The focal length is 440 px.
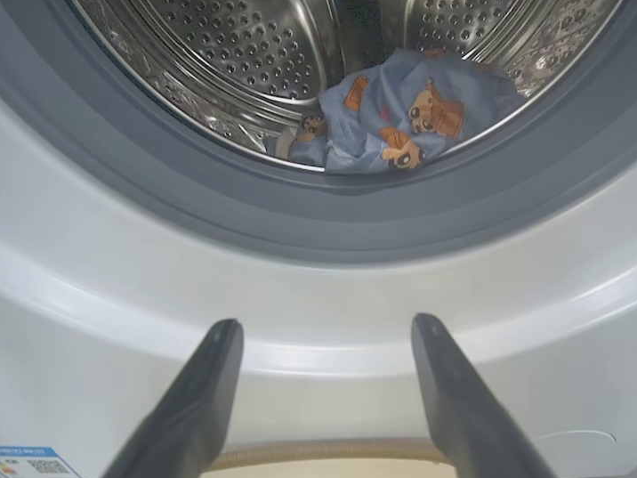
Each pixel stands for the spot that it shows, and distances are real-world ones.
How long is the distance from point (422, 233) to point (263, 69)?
375mm

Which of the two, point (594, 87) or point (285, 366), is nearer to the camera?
point (594, 87)

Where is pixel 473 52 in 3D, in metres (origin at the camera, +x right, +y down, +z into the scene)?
(0.179, -0.218, 0.501)

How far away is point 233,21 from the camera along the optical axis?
1.592ft

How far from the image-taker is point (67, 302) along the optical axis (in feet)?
0.762

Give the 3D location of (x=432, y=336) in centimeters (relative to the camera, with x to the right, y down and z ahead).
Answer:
(2.5, 2.1, 9.3)

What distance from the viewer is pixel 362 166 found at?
252 millimetres

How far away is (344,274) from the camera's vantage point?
24.3 centimetres

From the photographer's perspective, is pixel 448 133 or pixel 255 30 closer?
pixel 448 133

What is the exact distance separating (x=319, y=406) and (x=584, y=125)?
0.758 ft

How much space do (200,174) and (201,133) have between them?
61 mm

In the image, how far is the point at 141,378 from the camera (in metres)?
0.266

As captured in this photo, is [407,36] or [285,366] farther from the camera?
[407,36]

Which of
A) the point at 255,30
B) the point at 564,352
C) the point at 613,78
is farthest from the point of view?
the point at 255,30

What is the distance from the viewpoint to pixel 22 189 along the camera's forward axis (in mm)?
200

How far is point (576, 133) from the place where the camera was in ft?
0.693

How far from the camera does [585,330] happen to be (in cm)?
24.6

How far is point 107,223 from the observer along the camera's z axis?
0.215m

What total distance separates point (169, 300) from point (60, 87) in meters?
0.121

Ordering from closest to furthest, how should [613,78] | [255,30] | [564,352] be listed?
1. [613,78]
2. [564,352]
3. [255,30]

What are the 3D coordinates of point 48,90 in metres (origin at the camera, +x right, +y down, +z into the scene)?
(-0.107, -0.059, 0.175)

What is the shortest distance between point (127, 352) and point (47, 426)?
109 millimetres

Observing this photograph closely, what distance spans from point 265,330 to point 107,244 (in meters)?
0.101
